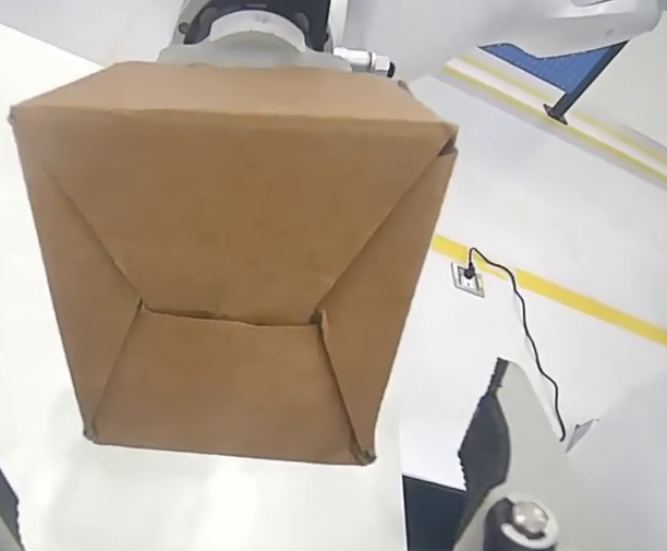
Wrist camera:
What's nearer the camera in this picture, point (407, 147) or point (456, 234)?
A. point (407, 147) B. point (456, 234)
A. point (407, 147)
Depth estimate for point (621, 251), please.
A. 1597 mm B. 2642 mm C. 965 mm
B. 2642 mm
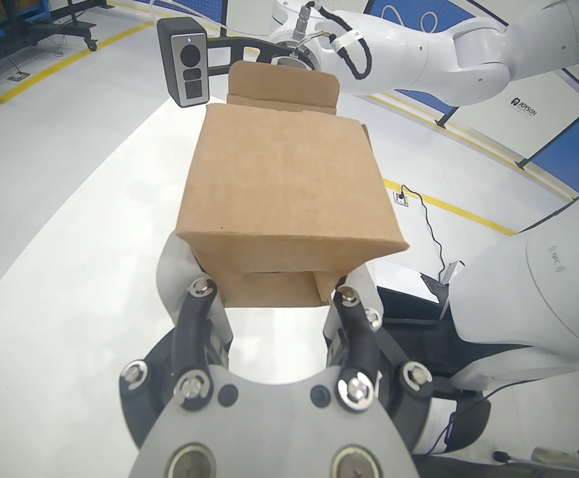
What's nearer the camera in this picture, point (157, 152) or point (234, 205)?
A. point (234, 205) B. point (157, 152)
A. point (234, 205)
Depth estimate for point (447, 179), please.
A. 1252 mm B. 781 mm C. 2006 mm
C. 2006 mm
